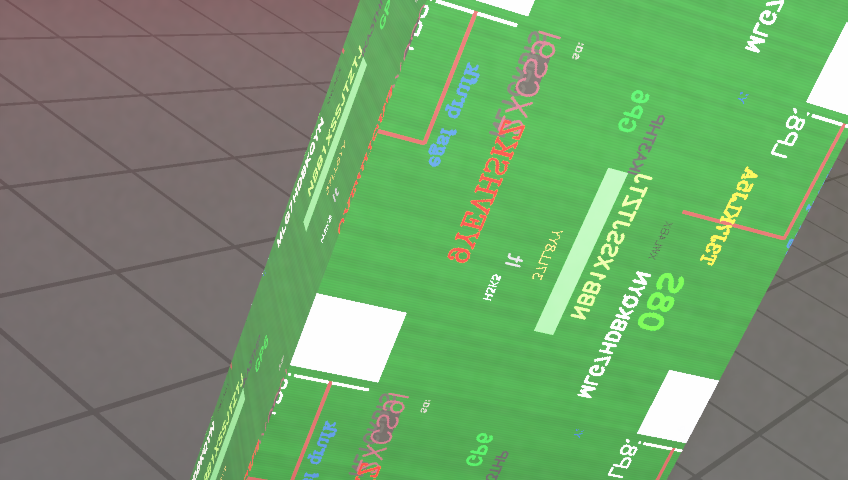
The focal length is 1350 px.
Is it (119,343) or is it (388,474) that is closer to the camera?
(388,474)

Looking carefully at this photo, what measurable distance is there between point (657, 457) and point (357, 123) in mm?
98

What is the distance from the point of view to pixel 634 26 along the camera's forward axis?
23.6 cm

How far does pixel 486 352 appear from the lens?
0.861 ft

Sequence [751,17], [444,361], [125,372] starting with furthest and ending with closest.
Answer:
[125,372]
[444,361]
[751,17]

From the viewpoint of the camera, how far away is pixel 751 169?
0.836ft

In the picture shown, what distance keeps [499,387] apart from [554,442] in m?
0.020

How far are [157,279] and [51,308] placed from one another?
1.71 inches

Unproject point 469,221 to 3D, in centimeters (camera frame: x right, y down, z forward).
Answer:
(0.8, -0.3, 24.8)

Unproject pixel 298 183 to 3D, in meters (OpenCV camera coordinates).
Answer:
(-0.026, -0.012, 0.279)

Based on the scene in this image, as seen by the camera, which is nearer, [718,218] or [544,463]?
[718,218]

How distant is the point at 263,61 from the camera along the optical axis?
636mm

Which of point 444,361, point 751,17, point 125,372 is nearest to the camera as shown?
point 751,17

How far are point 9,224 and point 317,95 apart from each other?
0.753 ft

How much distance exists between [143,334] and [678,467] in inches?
6.83

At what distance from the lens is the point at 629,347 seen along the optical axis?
0.882 feet

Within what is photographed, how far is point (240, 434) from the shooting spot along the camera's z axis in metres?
0.278

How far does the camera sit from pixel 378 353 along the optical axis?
0.844 feet

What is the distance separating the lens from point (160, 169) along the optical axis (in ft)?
1.602

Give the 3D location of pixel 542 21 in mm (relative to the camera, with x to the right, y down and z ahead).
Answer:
(20, -38, 232)

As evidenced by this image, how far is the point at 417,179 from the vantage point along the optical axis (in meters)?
0.241

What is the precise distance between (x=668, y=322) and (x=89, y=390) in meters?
0.162
